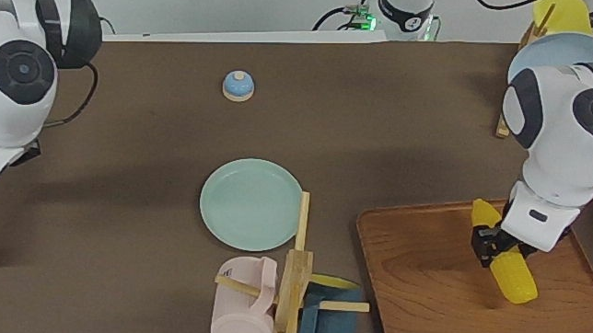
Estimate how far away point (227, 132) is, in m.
1.10
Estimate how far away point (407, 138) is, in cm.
110.1
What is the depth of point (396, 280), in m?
0.92
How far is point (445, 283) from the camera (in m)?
0.92
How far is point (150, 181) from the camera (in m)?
1.03
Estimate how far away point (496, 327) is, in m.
0.88
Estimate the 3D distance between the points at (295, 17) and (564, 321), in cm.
136.8
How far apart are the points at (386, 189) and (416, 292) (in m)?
0.20
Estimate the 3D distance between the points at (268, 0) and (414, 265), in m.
1.24
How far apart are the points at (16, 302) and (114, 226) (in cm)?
19.6
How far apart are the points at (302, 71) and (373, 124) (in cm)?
19.4
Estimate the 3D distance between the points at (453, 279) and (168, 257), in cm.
46.9
